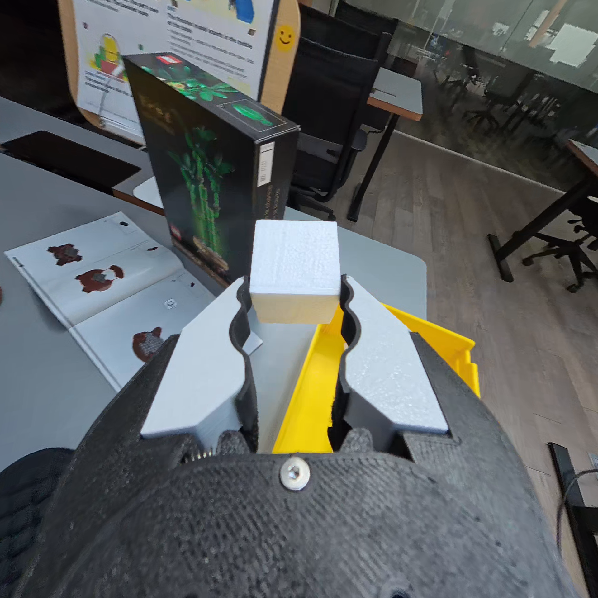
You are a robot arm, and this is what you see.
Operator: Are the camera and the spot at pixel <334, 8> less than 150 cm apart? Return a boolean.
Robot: False
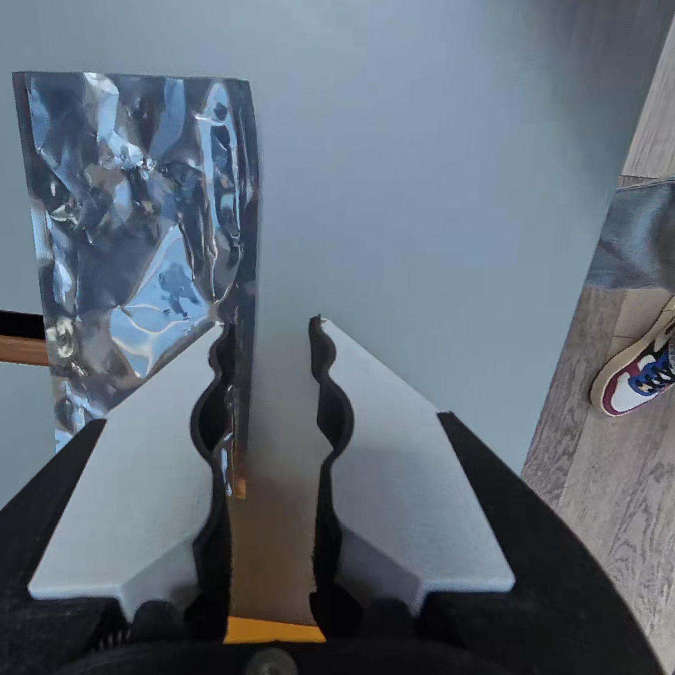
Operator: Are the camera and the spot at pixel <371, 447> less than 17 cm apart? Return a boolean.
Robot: True
